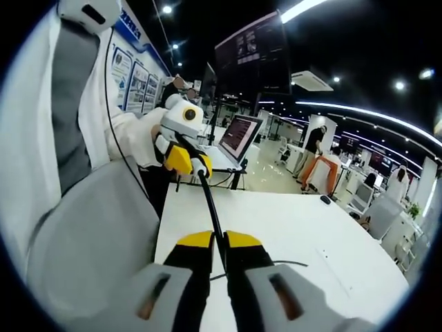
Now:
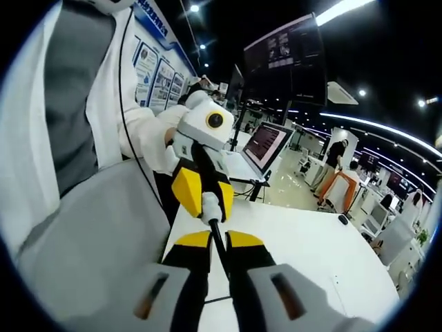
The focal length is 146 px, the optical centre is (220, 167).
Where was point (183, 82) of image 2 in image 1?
[157, 83]
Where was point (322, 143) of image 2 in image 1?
[300, 131]
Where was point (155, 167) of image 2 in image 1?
[144, 161]
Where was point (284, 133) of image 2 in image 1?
[255, 123]
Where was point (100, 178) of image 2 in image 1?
[94, 178]
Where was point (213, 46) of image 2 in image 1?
[186, 46]
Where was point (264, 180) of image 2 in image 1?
[240, 168]
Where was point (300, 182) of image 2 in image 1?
[282, 170]
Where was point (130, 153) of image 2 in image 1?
[118, 153]
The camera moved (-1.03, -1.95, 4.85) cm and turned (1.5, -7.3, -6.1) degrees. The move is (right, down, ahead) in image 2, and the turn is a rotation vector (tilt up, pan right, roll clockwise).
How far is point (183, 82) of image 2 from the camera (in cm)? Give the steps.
Same point in image 1: (157, 83)
Lens distortion: too large to triangulate
Depth ≈ 362.3 cm
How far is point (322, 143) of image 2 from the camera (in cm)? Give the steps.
Same point in image 1: (300, 131)
Lens distortion: too large to triangulate
Depth ≈ 479.1 cm
